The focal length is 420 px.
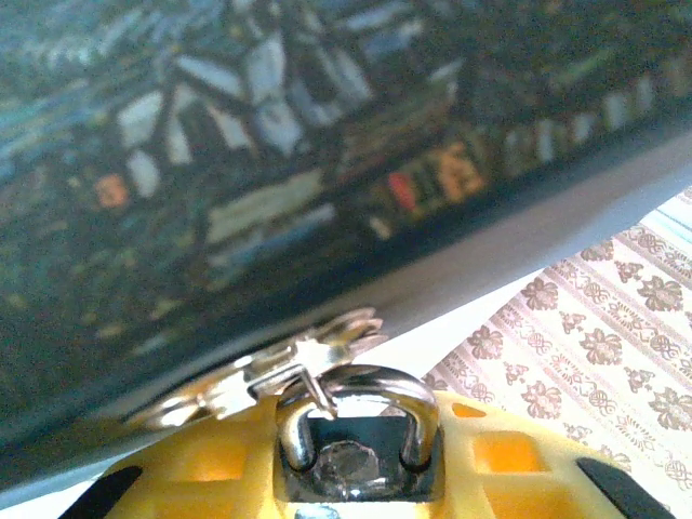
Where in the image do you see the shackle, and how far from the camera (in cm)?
(368, 377), 7.1 cm

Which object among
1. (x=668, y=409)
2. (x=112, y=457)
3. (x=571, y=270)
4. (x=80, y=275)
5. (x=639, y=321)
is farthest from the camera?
(x=571, y=270)

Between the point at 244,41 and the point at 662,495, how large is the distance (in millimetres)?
841

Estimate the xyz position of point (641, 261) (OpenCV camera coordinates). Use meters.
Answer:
(0.540, 0.002, 0.771)

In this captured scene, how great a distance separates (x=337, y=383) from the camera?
7.0 centimetres

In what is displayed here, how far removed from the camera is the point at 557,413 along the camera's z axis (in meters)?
0.72

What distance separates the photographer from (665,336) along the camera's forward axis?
0.71 m

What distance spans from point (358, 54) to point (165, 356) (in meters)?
0.04

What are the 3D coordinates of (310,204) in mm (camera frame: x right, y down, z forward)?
(-4, -6, 48)

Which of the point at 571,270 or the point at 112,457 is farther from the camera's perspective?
the point at 571,270

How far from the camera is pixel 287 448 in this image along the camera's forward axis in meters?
0.07

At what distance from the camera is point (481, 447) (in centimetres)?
7.0

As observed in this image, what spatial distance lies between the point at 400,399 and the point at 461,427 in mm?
13

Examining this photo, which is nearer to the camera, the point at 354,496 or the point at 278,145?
the point at 278,145

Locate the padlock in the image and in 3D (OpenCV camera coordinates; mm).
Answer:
[351,465], at (0, 36, 73)

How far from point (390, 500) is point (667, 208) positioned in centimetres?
89.5

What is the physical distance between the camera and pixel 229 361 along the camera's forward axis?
54mm

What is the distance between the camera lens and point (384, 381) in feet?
0.23

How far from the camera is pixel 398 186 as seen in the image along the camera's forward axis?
0.160 feet
